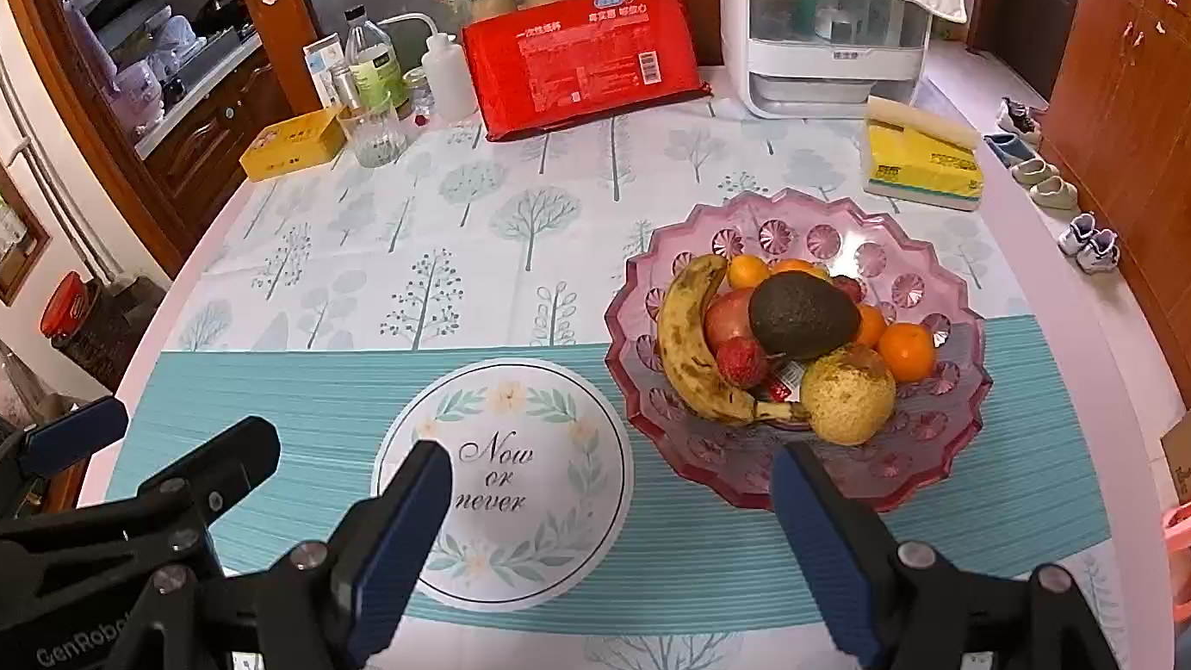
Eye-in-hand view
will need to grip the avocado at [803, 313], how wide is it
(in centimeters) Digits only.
5.6

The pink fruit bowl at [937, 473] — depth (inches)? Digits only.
10.0

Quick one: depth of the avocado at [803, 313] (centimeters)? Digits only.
31.3

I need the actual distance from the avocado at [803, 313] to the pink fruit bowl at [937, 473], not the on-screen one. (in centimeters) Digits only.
13.1

